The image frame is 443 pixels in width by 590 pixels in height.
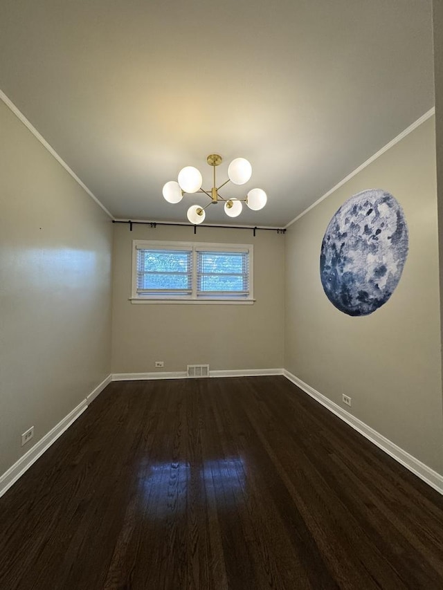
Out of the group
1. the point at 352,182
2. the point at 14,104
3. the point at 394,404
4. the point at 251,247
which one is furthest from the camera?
the point at 251,247

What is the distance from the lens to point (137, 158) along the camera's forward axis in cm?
224

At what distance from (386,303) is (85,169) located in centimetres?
323

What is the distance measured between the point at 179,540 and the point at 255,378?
284cm

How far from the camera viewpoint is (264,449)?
2.08 m

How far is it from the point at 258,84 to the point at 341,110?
0.64 meters

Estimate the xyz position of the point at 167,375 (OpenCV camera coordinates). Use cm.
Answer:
(-90, 135, 395)

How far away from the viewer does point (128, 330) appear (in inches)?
154

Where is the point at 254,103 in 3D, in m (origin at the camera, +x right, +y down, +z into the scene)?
(0.23, -1.31, 1.61)

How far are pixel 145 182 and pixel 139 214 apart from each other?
1.09 m

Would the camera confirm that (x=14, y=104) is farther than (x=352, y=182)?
No

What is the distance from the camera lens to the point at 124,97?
1.57 metres

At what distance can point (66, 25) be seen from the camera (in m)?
1.16

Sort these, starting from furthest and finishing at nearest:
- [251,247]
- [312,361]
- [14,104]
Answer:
[251,247] > [312,361] > [14,104]

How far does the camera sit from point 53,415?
7.23 feet

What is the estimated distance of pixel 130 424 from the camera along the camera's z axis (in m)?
2.50

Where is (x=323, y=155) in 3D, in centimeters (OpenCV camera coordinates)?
(95, -130, 220)

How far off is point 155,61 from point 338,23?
971 mm

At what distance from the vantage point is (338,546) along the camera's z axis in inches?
49.6

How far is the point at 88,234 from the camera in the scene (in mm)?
2943

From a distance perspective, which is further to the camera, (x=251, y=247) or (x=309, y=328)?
(x=251, y=247)

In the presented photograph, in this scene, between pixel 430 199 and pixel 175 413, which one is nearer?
pixel 430 199

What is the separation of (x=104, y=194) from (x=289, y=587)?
375 centimetres
